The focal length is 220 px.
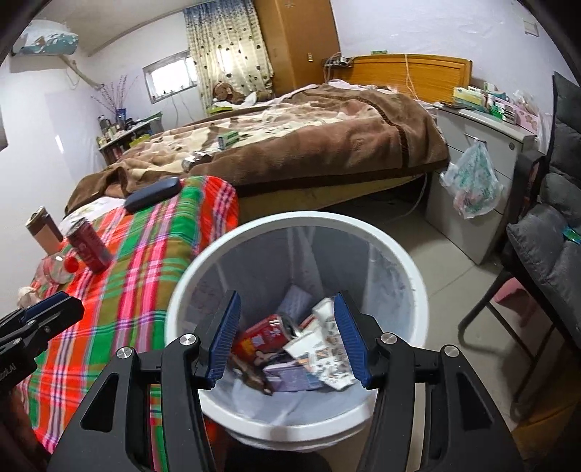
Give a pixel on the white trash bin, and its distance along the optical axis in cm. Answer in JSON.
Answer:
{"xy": [410, 276], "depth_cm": 17.3}

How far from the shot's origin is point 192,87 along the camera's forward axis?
6.640 ft

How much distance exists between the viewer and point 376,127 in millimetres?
696

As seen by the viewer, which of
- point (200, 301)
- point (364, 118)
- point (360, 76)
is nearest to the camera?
point (200, 301)

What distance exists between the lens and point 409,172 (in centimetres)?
72.0

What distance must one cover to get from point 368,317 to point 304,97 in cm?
182.6

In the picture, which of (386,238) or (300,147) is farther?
(300,147)

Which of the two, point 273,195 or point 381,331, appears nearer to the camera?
point 381,331

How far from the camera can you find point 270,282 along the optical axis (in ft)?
0.993

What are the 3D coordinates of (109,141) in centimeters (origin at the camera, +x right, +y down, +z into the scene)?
(-194.3, -111.3, 173.0)

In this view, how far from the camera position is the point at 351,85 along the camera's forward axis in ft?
4.328

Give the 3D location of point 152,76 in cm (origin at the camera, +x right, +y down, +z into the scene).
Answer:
(-157.4, -196.4, 176.7)

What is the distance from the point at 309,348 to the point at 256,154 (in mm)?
571

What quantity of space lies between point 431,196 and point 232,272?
938 mm

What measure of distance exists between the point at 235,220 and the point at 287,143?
0.302 meters

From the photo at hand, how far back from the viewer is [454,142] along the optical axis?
592 millimetres

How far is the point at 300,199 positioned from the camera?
71.1 cm

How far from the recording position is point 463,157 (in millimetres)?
553
